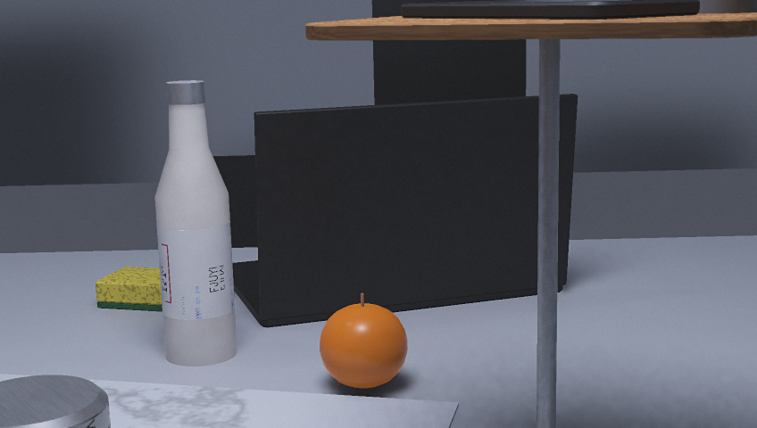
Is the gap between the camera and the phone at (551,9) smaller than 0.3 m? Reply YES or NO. NO
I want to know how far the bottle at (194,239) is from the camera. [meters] ~0.856 m
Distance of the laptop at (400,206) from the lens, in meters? ~0.982 m
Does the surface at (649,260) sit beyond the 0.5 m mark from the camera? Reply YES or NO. YES
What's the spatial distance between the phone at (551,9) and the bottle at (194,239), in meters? ~0.437 m
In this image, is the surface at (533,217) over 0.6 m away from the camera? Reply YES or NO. YES
